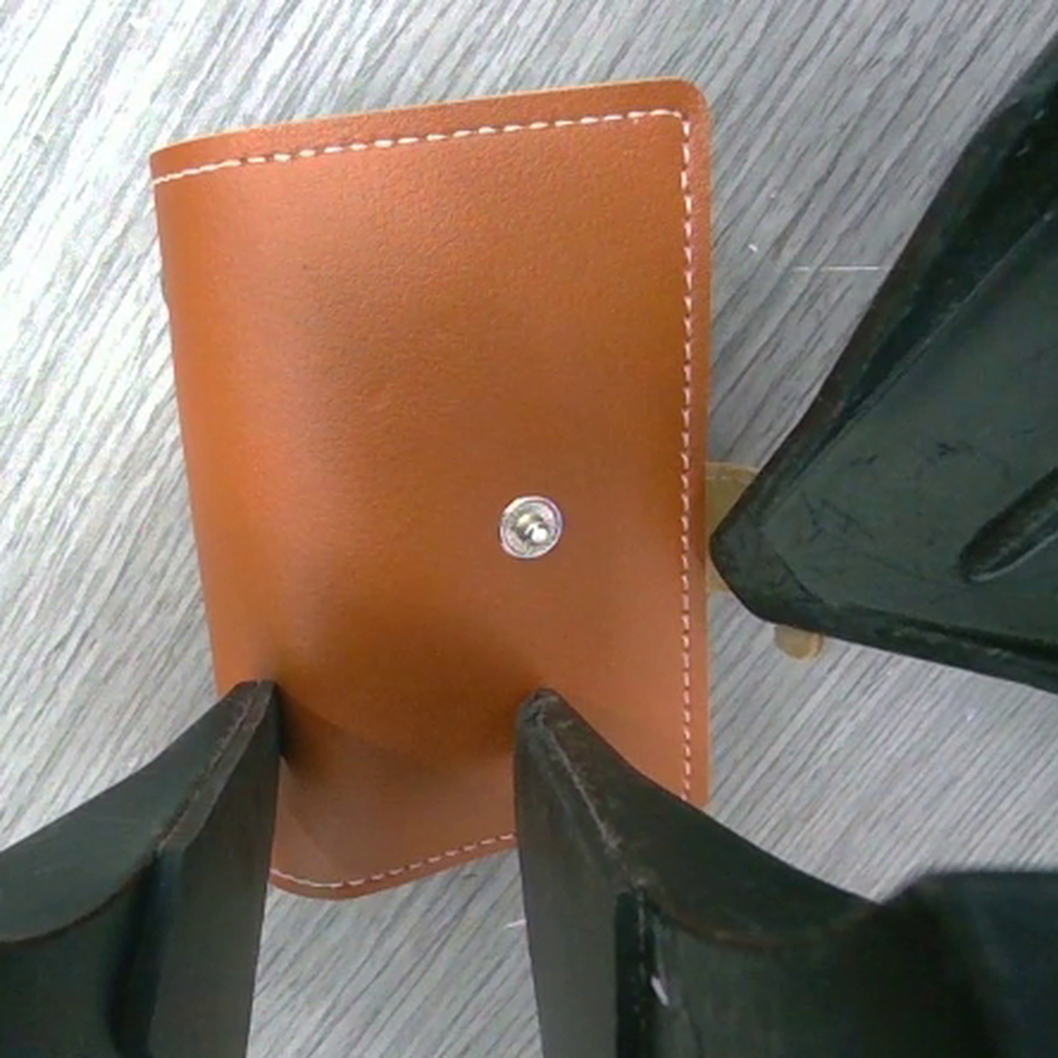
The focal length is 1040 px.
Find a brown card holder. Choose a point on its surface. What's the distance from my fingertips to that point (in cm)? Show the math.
Where the fingertips would meet: at (390, 710), depth ≈ 14.9 cm
Brown card holder: at (442, 260), depth ≈ 12.4 cm
Ahead = object depth − fingertip depth = 12.4 − 14.9 = -2.5 cm
Right of the fingertips ≈ 0.7 cm
Down from the fingertips ≈ -5.7 cm
Straight-line distance = √(ahead² + right² + down²) = √((-2.5)² + 0.7² + (-5.7)²) = 6.3 cm
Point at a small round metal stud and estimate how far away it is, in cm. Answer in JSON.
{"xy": [532, 523], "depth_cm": 13.6}
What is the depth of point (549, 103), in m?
0.120
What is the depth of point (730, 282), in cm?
16.1
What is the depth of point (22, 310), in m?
0.153
